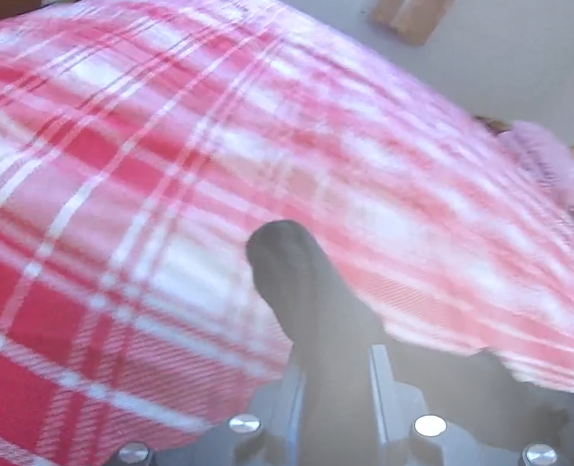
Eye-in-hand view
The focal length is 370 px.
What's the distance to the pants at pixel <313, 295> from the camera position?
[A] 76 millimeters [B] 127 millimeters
[B]
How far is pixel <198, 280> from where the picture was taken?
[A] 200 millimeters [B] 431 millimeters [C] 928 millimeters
[A]
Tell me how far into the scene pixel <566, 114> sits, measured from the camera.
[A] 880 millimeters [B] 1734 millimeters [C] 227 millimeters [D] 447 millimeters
[B]
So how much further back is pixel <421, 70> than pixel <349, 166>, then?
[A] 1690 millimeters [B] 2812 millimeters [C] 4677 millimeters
[A]
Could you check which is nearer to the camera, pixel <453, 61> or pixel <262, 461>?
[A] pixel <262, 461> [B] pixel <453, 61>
[A]
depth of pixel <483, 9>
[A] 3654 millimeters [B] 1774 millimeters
[B]
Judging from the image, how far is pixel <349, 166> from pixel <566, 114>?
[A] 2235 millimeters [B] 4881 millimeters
[A]
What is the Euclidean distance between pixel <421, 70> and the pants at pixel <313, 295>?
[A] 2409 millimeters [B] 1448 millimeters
[A]
